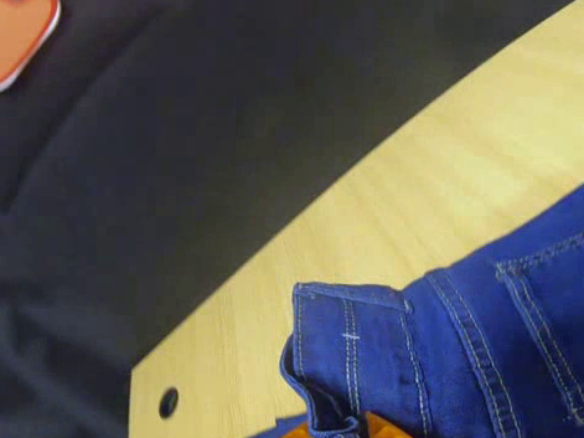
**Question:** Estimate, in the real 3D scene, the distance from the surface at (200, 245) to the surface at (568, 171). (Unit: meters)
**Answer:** 0.397 m

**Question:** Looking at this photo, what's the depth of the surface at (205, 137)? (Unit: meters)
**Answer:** 0.388 m

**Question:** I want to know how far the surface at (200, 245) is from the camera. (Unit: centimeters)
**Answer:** 46.8 cm

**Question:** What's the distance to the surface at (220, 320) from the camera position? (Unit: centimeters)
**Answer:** 48.1 cm

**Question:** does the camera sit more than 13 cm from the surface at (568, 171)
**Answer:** yes

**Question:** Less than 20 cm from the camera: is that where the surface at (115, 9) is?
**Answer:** no

